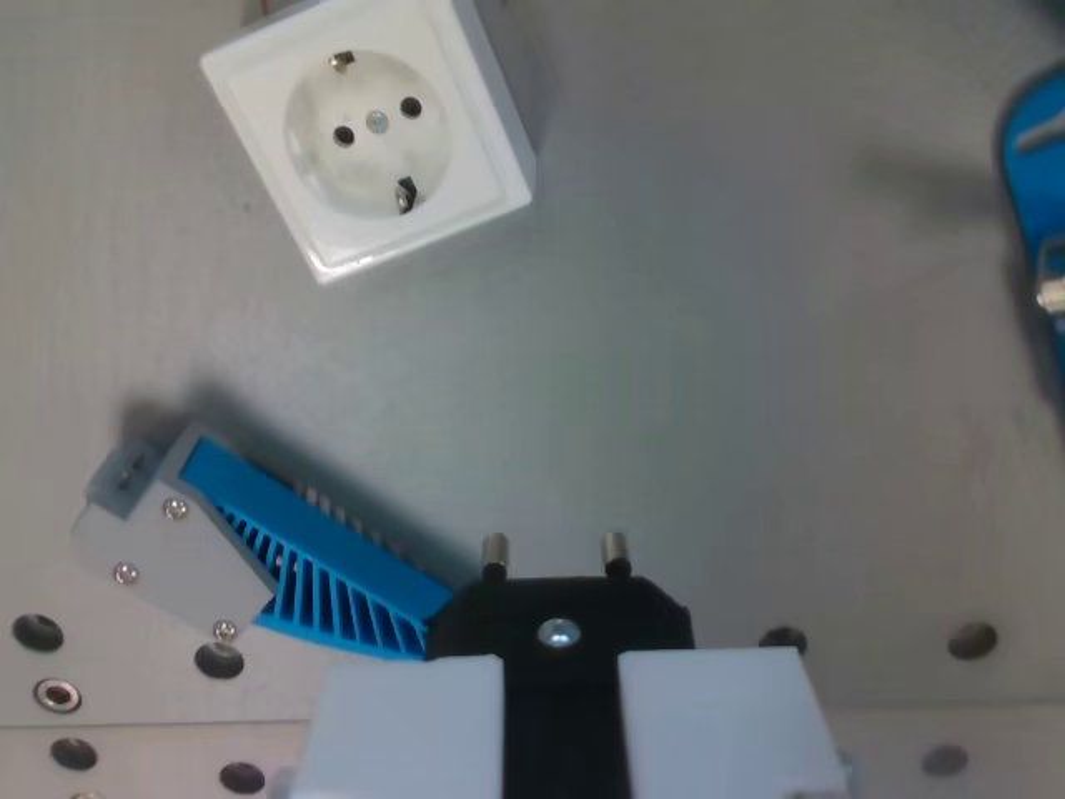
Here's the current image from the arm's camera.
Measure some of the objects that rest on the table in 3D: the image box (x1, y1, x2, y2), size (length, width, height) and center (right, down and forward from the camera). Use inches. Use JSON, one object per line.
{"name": "blue metal part", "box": [181, 438, 451, 659], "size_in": [3.8, 1.3, 1.4], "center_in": [-3.0, 2.1, 13.3]}

